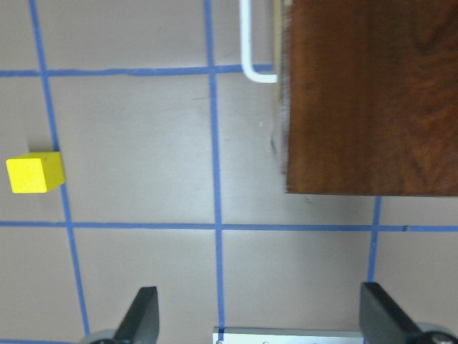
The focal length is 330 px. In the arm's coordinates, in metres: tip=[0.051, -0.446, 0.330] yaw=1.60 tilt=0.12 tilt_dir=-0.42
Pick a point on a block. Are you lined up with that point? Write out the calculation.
Block: pixel (33, 172)
Where the gripper would land: (252, 161)
Gap right in the picture: about -0.303 m
Gap up in the picture: about -0.001 m
Picture right, in the arm's axes = (cos(yaw), sin(yaw)) = (cos(1.60), sin(1.60)) = (-0.029, 1.000)
Picture up, in the arm's axes = (-sin(yaw), cos(yaw)) = (-1.000, -0.029)
Move = gap right * picture right + gap up * picture up = -0.303 * (-0.029, 1.000) + (-0.001) * (-1.000, -0.029) = (0.010, -0.303) m
Goal = tip + move = (0.051, -0.446) + (0.010, -0.303) = (0.061, -0.749) m
Distance to move = sqrt(0.010^2 + (-0.303)^2) = 0.303 m
Lined up (within 0.02 m)? 0.303 >= 0.02, so no
